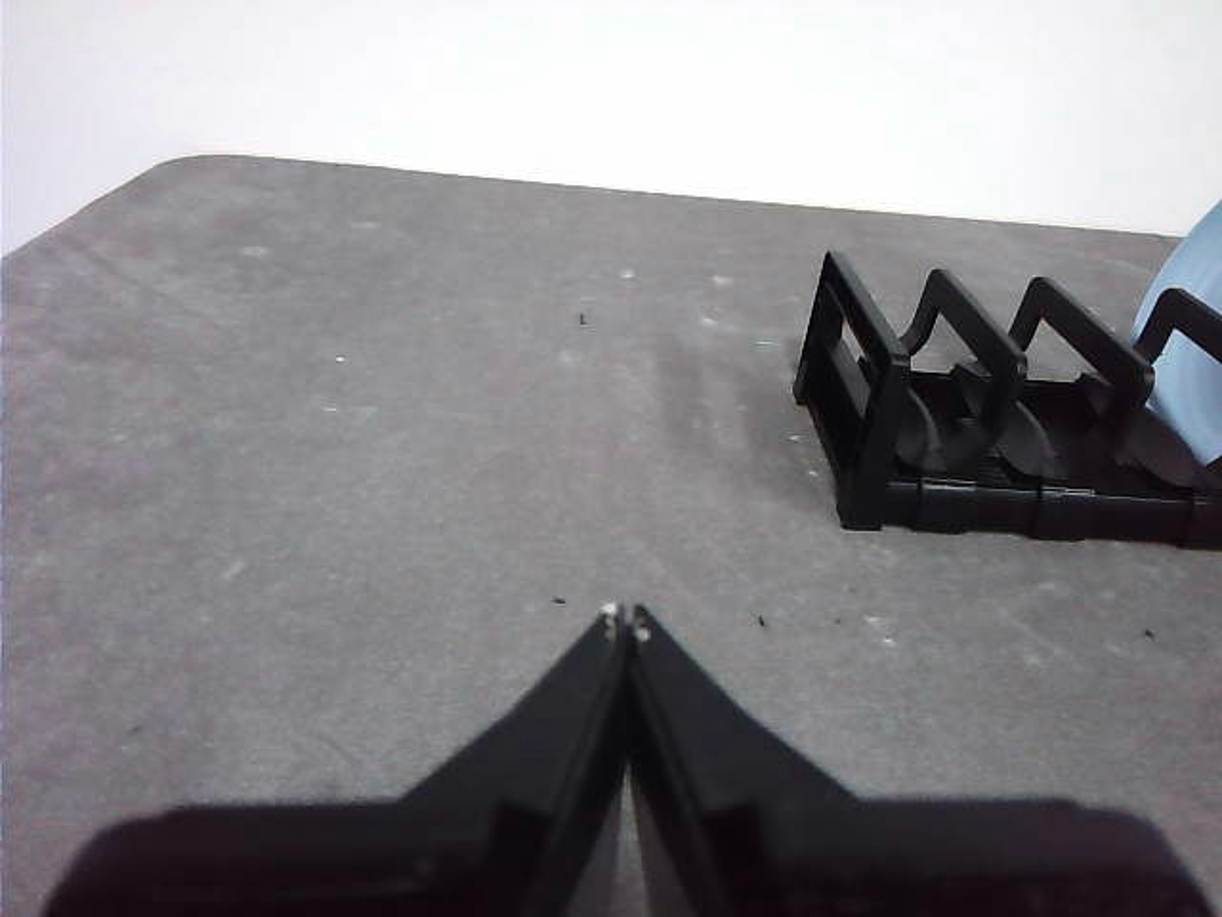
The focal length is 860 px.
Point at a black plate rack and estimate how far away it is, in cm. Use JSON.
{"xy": [978, 444], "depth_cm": 36.6}
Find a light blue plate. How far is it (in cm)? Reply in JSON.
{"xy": [1186, 396], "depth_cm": 41.3}
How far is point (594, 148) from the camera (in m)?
0.740
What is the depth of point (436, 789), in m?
0.081
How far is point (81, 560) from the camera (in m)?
0.303
